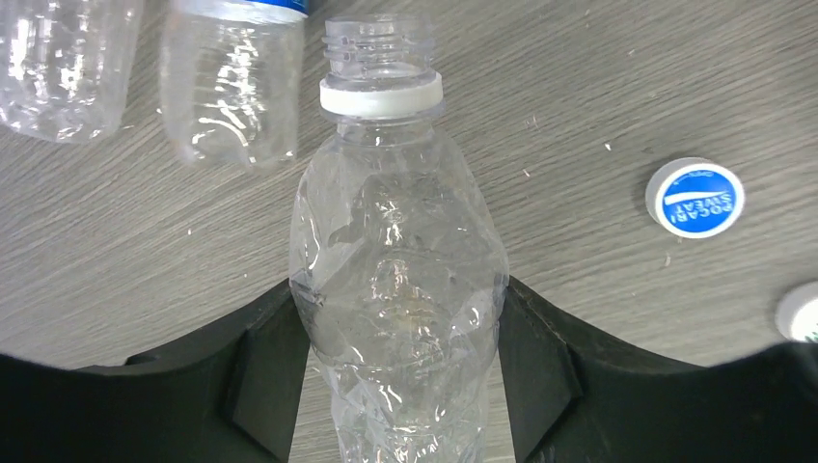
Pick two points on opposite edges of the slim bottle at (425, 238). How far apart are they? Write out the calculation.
Real span ≈ 5.8 cm
Edge pixels: (291, 238), (499, 238)
Apparent span = 499 - 291 = 208 px
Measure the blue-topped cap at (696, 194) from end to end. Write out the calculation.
Real span ≈ 2.9 cm
Edge pixels: (676, 234), (712, 163)
Apparent span = √((712 - 676)² + (234 - 163)²) = 80 px
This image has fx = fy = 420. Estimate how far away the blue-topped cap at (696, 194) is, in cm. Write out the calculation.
Depth = focal length · real span / apparent span = 420 · 2.9 / 80 = 15.2 cm
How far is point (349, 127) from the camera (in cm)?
9.6
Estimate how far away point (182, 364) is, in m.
0.070
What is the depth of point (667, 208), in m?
0.161
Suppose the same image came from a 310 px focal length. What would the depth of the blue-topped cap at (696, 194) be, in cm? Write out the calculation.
Depth = focal length · real span / apparent span = 310 · 2.9 / 80 = 11.2 cm
